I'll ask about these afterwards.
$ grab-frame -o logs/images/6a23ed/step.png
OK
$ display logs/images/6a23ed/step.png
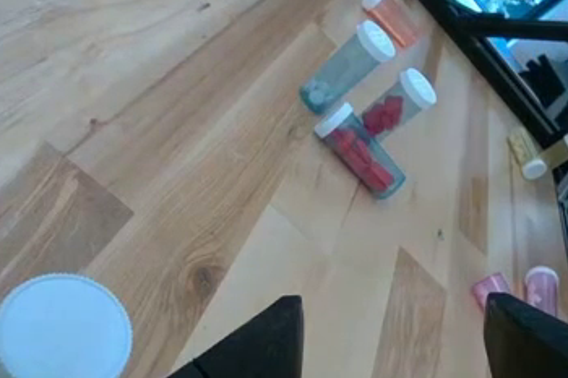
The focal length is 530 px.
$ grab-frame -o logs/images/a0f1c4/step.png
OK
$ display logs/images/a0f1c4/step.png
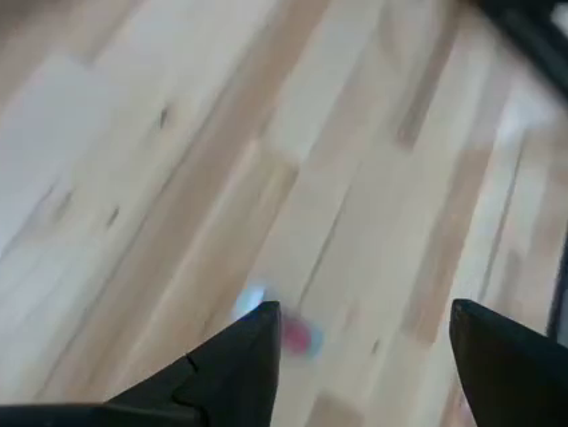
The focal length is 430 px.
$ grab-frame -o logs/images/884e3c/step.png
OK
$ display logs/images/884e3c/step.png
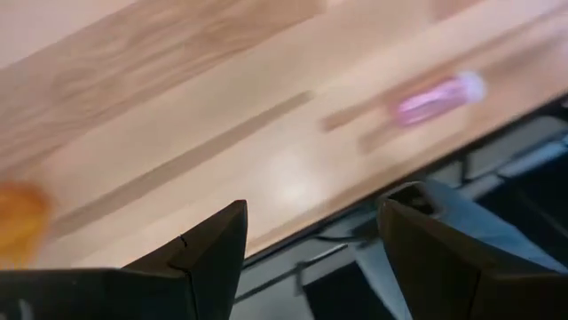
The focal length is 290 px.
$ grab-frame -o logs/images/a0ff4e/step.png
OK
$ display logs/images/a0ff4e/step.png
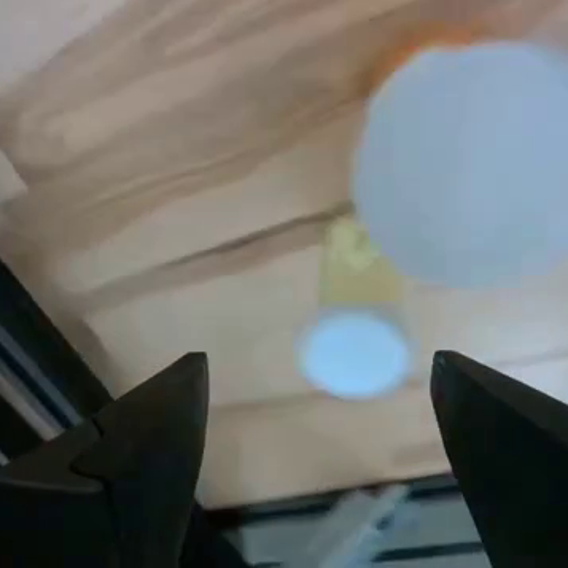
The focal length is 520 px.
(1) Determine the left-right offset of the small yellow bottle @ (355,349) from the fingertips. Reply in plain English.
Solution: It's 9 mm right.
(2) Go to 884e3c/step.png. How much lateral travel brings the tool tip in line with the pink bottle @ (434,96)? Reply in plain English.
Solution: 110 mm right, approximately.
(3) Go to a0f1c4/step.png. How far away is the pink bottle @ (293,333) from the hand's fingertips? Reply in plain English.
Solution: About 205 mm.
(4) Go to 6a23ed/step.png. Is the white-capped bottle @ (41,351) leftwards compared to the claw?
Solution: yep
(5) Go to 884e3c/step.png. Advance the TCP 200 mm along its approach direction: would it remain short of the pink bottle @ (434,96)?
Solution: nope
